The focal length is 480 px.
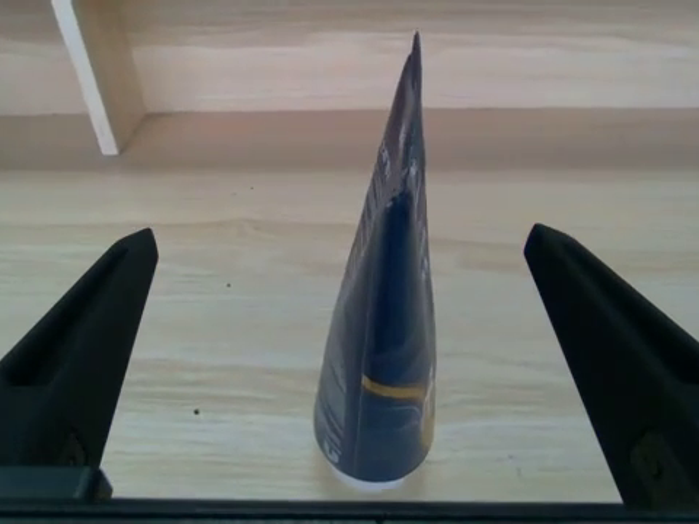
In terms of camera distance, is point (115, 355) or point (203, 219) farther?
point (203, 219)

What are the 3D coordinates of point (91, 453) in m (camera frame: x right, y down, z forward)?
(-0.045, 0.034, 0.079)

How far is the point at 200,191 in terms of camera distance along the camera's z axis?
42.1cm

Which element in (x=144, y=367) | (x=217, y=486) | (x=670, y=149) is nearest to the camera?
(x=217, y=486)

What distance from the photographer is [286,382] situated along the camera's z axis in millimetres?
284

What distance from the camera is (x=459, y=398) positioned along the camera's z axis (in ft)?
0.919

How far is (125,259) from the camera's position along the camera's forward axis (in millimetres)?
100

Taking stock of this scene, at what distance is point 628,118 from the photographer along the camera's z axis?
525mm

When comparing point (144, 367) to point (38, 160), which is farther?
point (38, 160)

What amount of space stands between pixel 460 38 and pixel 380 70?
3.35 inches

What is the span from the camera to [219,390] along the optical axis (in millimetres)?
279

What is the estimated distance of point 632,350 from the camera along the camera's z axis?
0.087 m

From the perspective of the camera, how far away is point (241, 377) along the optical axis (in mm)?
286

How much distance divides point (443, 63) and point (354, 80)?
0.094 meters

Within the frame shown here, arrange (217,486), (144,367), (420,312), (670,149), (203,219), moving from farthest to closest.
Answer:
(670,149)
(203,219)
(144,367)
(217,486)
(420,312)

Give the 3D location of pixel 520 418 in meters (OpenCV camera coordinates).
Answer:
(0.094, 0.087, 0.272)

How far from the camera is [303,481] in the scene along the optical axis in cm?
24.2

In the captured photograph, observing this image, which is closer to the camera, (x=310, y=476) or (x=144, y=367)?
(x=310, y=476)

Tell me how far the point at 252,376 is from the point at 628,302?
229mm

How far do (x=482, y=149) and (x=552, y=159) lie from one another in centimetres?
6.5

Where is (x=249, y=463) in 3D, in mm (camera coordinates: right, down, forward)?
(-53, 107, 247)

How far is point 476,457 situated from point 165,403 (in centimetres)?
17.6

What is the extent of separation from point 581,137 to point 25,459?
1.785 ft
